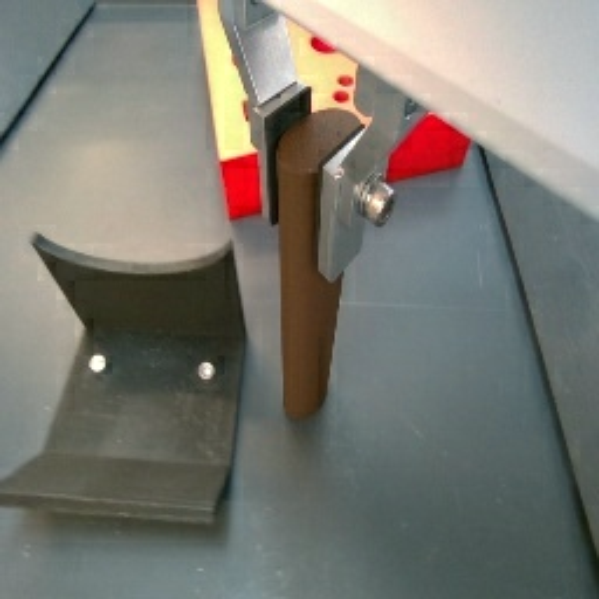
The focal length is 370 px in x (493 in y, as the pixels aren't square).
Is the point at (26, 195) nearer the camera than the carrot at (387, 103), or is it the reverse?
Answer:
Not visible.
